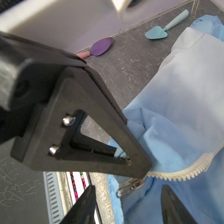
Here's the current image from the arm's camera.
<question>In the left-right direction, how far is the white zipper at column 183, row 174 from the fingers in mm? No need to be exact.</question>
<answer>right by 41</answer>
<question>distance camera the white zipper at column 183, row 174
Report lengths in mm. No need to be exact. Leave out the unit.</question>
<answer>98</answer>
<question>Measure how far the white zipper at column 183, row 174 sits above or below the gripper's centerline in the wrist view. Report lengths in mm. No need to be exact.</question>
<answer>up by 8</answer>
